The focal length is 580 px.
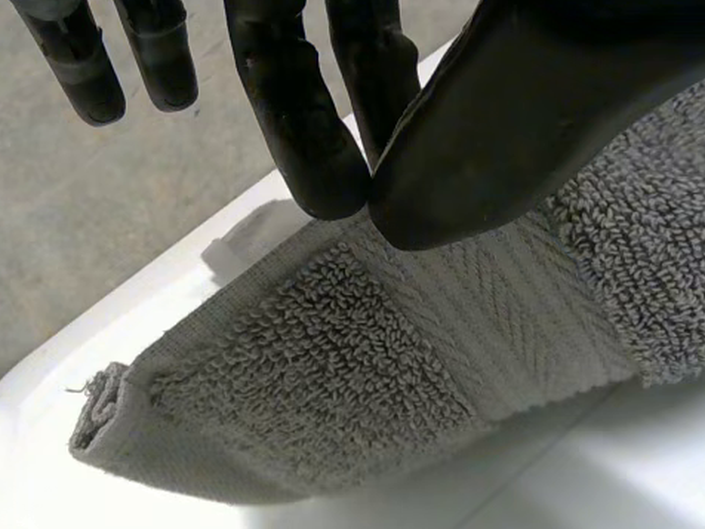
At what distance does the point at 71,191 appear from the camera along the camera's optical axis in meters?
0.596

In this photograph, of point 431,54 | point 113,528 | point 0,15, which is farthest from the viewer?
point 431,54

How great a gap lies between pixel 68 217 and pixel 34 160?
0.064 meters

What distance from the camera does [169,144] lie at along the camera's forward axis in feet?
2.042

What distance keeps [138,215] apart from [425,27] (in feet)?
1.325

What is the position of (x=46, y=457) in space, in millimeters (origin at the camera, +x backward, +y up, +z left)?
(-386, -131, 207)

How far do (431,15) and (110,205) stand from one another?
0.435 metres

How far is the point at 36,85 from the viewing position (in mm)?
563

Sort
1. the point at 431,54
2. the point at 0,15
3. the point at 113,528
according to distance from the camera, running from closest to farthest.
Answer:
the point at 113,528
the point at 0,15
the point at 431,54

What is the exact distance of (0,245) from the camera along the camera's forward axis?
0.582 m

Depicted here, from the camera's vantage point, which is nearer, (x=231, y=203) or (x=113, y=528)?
(x=113, y=528)

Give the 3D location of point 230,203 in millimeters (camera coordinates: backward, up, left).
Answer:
(-651, 68, 137)

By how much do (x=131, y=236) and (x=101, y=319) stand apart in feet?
0.339

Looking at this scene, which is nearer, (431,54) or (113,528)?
(113,528)

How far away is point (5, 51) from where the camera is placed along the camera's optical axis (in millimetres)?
546

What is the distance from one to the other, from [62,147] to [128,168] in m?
0.065

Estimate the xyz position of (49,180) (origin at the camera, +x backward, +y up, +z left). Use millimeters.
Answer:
(-586, 86, 309)

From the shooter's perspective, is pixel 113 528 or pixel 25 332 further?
pixel 25 332

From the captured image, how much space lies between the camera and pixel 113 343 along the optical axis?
0.485m

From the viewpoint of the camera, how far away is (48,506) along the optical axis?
33.9 cm

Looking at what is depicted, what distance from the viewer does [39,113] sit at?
0.569m

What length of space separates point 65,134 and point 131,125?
64 millimetres

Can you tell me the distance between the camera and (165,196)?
0.632 meters
